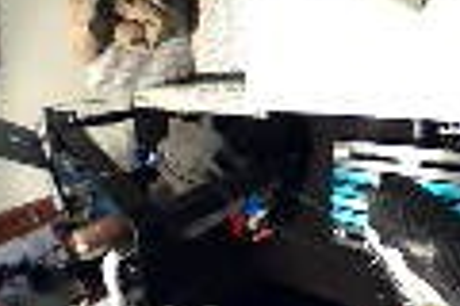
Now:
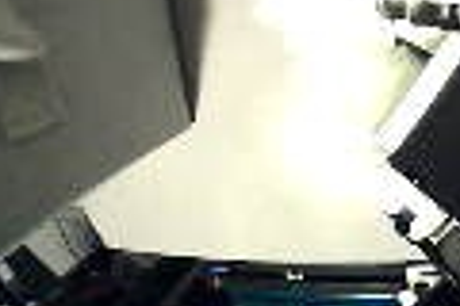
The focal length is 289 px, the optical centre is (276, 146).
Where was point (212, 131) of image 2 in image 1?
[431, 21]
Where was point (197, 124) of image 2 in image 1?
[421, 14]
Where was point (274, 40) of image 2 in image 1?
out of view
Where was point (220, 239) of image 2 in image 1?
[395, 98]
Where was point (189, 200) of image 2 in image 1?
[385, 65]
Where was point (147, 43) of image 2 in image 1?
out of view
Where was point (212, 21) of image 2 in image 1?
out of view
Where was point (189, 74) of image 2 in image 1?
out of view
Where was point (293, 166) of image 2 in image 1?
out of view
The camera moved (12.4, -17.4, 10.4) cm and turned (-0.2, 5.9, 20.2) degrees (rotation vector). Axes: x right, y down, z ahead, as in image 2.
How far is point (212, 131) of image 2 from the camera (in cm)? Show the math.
Match in image 1: (431, 21)
Lens distortion: too large to triangulate
Estimated depth ≈ 18.8 cm
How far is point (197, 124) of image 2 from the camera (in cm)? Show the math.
Match in image 1: (421, 14)
Lens distortion: too large to triangulate
Estimated depth ≈ 19.0 cm
